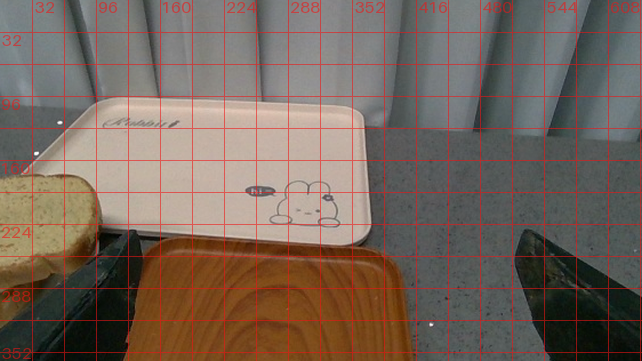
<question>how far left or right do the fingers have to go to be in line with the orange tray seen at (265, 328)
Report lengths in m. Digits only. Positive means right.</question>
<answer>-0.022</answer>
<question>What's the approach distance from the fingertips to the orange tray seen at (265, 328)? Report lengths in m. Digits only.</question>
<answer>0.150</answer>
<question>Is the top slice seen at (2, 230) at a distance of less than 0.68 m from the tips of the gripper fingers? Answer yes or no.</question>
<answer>Yes</answer>
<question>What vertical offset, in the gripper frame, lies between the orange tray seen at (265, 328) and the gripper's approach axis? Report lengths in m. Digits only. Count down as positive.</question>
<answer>0.228</answer>
